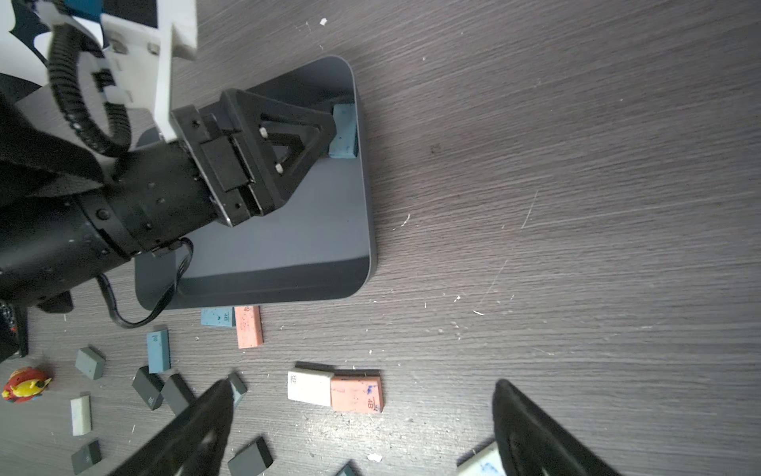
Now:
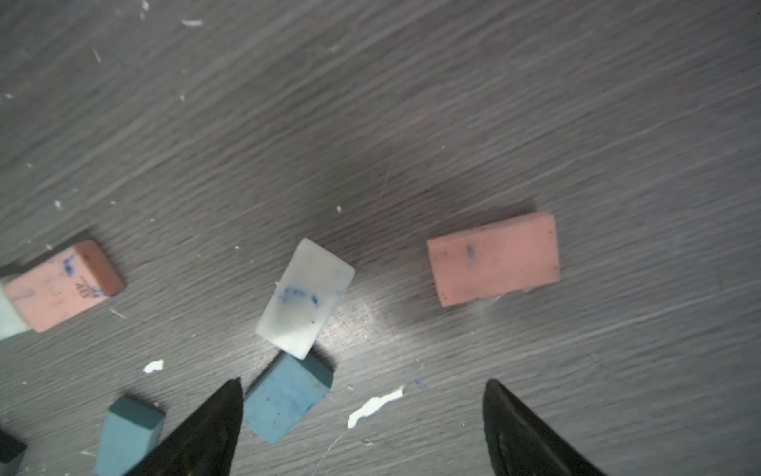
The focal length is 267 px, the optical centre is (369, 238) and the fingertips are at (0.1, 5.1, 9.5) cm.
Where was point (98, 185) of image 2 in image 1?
[396, 354]
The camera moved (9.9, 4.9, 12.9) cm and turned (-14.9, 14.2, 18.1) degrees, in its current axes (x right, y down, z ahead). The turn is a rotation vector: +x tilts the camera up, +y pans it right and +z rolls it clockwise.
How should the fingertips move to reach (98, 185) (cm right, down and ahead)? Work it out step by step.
In image 1: (396, 354)
Lens distortion: small
Without the rotation = (396, 354) rotated by (14.9, -14.2, -18.1) degrees = (352, 276)
Shift in x = 352 - 98 = 254 px
Pixels from centre = 352 - 369 = -17 px
Depth = (focal length · move right - pixels from centre · move ahead) / shift = (267 · 9.9 - (-17) · 12.9) / 254 = (2643.3 - (-219.3)) / 254 = 2862.6 / 254 = 11.3 cm
Right of the camera = (x - centre x) · depth / focal length = (98 - 369) · 11.3 / 267 = -11.5 cm
Down from the camera = (y - centre y) · depth / focal length = (185 - 238) · 11.3 / 267 = -2.2 cm
From the fingertips = (right, down, depth) - fingertips = (-11.5, -2.2, 11.3) - (0.1, 5.1, 9.5) = (-11.6, -7.3, 1.8) cm
Between the fingers? no
